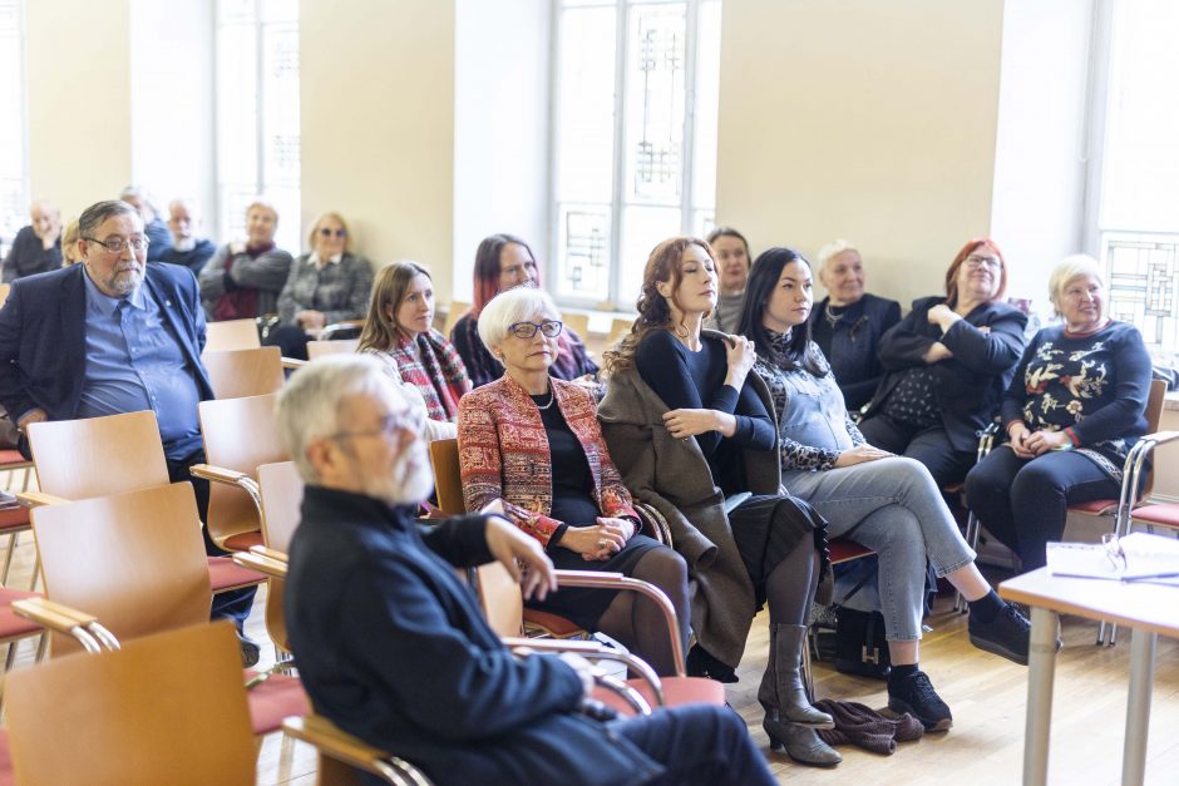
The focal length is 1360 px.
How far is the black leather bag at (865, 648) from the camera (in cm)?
421.9
